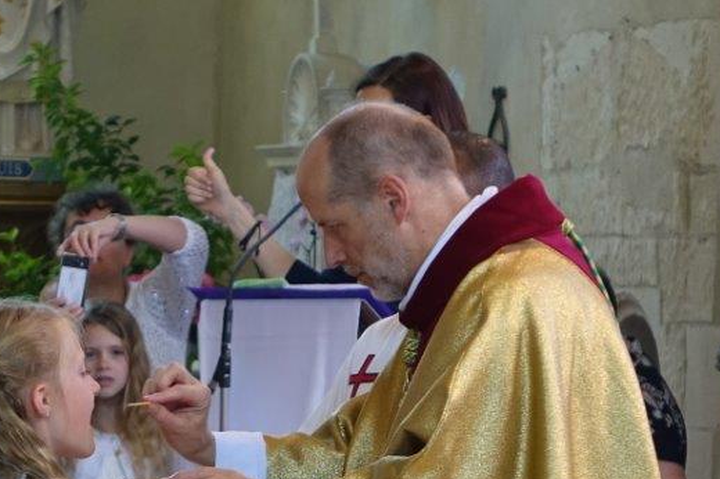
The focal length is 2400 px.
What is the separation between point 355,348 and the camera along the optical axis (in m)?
4.55

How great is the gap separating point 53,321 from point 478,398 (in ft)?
3.04

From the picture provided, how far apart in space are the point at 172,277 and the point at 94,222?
660 mm

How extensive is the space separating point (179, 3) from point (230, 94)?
68 cm

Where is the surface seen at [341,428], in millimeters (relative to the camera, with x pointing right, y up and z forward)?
(-30, -303, 3839)

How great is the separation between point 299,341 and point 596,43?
1.72 metres

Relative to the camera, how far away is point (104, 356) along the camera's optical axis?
5900 mm

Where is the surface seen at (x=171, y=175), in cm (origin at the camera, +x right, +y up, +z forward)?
(-80, 27, 1020)

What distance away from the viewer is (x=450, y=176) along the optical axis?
3.65 metres

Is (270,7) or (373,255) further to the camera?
(270,7)

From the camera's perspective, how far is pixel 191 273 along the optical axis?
6.46 m

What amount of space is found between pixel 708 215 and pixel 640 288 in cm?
43

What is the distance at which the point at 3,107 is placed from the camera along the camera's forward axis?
11.4 m

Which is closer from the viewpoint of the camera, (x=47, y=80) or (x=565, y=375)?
(x=565, y=375)

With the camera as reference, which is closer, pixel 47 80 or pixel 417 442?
pixel 417 442

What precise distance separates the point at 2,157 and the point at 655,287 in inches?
223

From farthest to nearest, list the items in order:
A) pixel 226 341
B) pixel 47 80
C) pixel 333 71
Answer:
pixel 47 80, pixel 333 71, pixel 226 341

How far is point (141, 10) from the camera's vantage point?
1247cm

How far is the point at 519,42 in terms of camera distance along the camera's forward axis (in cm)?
720

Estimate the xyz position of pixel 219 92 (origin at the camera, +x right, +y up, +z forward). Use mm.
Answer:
(-731, 767, 12493)

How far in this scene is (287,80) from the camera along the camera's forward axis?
33.0 ft

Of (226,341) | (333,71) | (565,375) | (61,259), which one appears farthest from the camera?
(333,71)

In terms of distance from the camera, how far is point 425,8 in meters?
8.69
